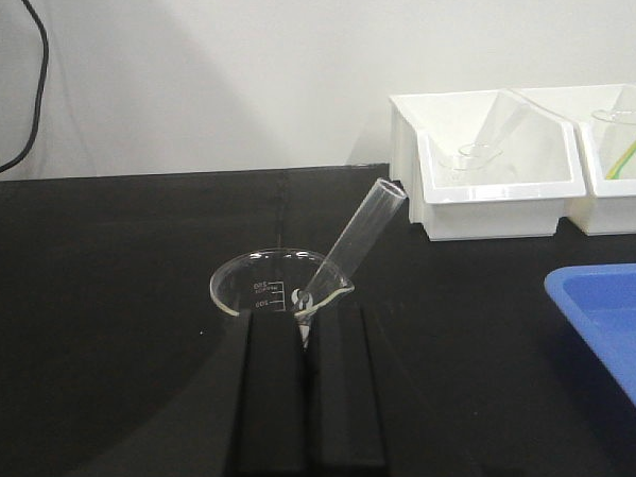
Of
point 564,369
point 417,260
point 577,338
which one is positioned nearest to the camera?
point 564,369

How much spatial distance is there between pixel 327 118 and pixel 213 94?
0.169 m

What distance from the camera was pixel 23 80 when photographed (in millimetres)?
721

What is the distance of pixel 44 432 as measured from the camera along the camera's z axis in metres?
0.343

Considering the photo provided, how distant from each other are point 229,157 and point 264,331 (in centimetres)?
70.5

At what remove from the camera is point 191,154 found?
78.0 cm

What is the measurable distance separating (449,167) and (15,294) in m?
0.524

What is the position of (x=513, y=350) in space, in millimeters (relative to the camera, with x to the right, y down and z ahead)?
(145, 83, 398)

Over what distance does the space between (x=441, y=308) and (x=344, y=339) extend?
36.5 cm

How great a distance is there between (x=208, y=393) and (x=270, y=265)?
0.861 feet

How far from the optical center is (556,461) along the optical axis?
312 millimetres

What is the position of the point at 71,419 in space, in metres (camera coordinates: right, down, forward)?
(-0.164, 0.120, 0.352)

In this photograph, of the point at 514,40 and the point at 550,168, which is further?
the point at 514,40

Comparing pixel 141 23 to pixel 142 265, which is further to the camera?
pixel 141 23

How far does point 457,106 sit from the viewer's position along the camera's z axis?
69.6 centimetres

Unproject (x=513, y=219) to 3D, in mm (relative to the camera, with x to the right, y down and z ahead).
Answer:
(200, -20, 541)

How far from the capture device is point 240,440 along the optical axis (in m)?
0.076

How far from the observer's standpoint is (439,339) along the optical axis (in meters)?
0.412

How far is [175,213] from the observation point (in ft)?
2.130

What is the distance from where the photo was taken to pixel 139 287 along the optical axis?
1.626 ft

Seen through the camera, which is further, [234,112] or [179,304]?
[234,112]

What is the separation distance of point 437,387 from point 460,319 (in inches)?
3.31

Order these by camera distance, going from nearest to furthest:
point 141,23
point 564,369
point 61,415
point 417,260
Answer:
point 61,415
point 564,369
point 417,260
point 141,23
